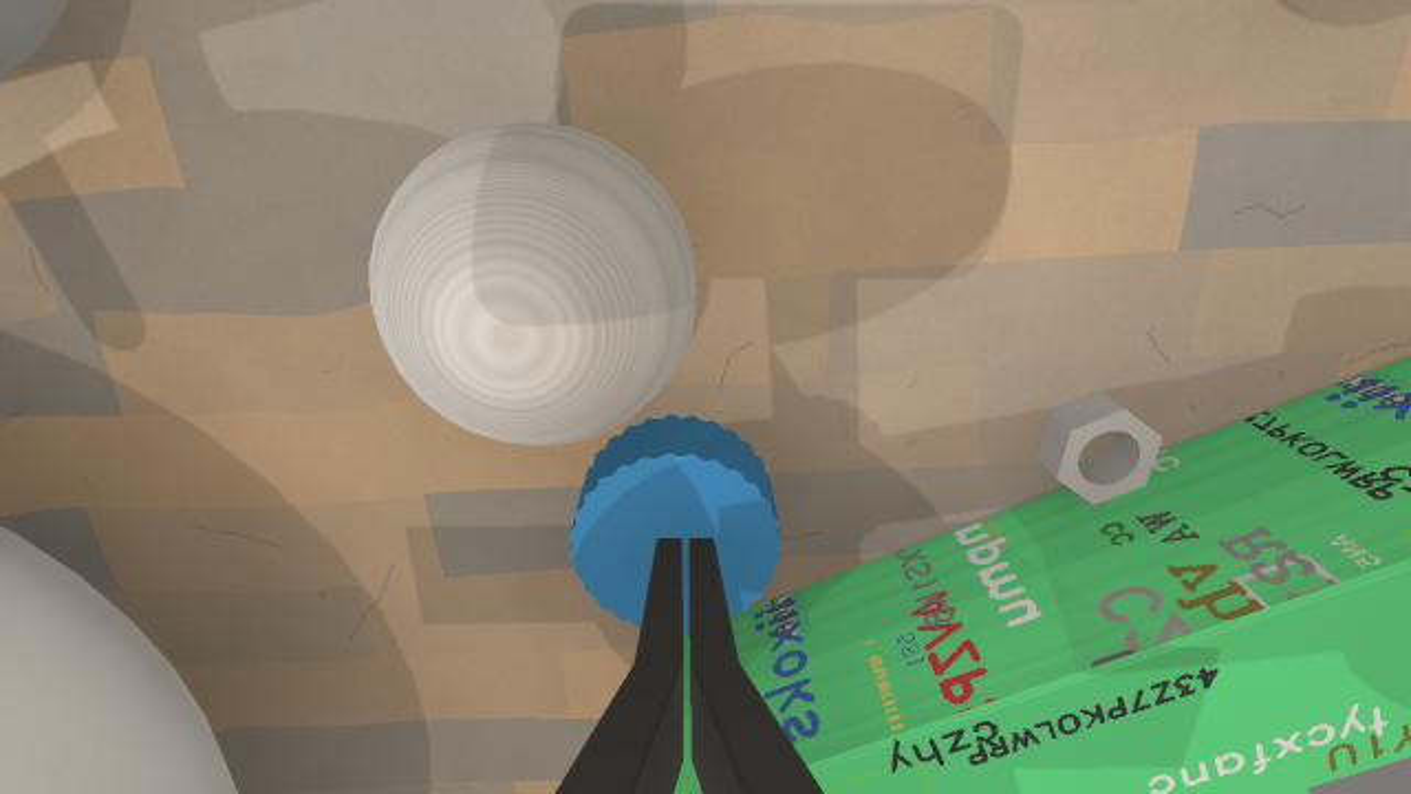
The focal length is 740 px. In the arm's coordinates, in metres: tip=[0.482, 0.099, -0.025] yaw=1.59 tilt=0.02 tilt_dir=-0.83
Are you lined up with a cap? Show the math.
Cap: at (675, 499)
Where the gripper would land: (686, 559)
Offset right in the picture ~ -0.002 m
Offset up in the picture ~ 0.012 m
Picture right, in the arm's axes = (cos(yaw), sin(yaw)) = (cos(1.59), sin(1.59)) = (-0.019, 1.000)
Picture up, in the arm's axes = (-sin(yaw), cos(yaw)) = (-1.000, -0.019)
Move = offset right * picture right + offset up * picture up = -0.002 * (-0.019, 1.000) + 0.012 * (-1.000, -0.019) = (-0.012, -0.002) m
New position = tip + move = (0.482, 0.099) + (-0.012, -0.002) = (0.470, 0.097) m
Distance to move = sqrt((-0.012)**2 + (-0.002)**2) = 0.012 m
Lined up (within 0.02 m)? 0.012 < 0.02, so yes
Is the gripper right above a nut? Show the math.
Nut: at (1114, 464)
Where the gripper would land: (686, 559)
Offset right in the picture ~ 0.076 m
Offset up in the picture ~ 0.012 m
Picture right, in the arm's axes = (cos(yaw), sin(yaw)) = (cos(1.59), sin(1.59)) = (-0.019, 1.000)
Picture up, in the arm's axes = (-sin(yaw), cos(yaw)) = (-1.000, -0.019)
Move = offset right * picture right + offset up * picture up = 0.076 * (-0.019, 1.000) + 0.012 * (-1.000, -0.019) = (-0.013, 0.076) m
New position = tip + move = (0.482, 0.099) + (-0.013, 0.076) = (0.469, 0.175) m
Distance to move = sqrt((-0.013)**2 + 0.076**2) = 0.077 m
Lined up (within 0.02 m)? 0.077 >= 0.02, so no
